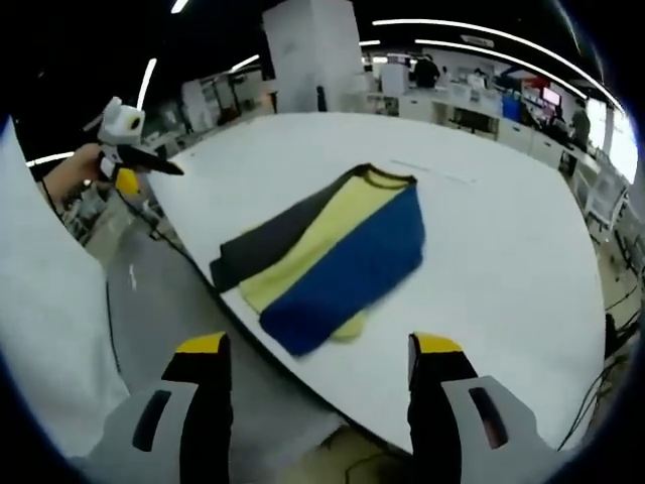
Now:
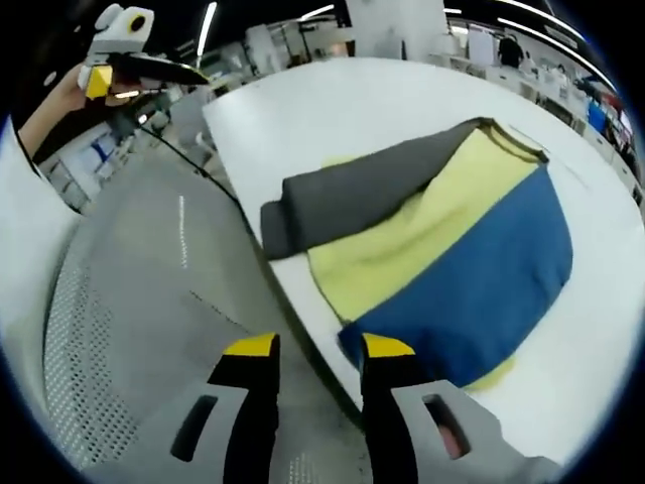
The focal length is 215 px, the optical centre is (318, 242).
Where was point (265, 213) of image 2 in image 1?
[213, 267]
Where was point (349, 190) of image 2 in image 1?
[259, 243]
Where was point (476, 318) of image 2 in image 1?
[327, 295]
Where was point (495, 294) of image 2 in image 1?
[342, 282]
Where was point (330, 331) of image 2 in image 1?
[254, 320]
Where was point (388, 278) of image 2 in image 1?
[282, 288]
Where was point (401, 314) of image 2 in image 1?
[285, 301]
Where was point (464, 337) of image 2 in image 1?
[320, 306]
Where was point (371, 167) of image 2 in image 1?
[272, 226]
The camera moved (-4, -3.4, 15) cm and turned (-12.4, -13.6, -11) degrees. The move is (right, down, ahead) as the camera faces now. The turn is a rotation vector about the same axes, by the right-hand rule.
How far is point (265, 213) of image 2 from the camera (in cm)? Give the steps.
In image 1: (213, 267)
Lens distortion: too large to triangulate
Estimated depth ≈ 24.9 cm
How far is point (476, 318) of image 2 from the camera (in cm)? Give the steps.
In image 1: (327, 295)
Lens distortion: too large to triangulate
Estimated depth ≈ 10.7 cm
